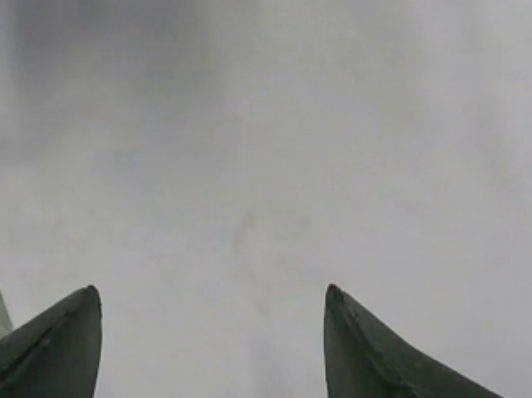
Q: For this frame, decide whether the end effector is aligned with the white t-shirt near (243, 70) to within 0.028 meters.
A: nope
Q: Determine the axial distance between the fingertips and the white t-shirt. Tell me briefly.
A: Estimated 0.171 meters.
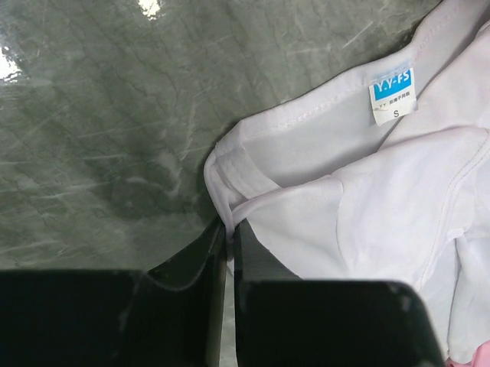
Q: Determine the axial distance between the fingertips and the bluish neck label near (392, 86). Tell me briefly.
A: Estimated 0.067 meters.
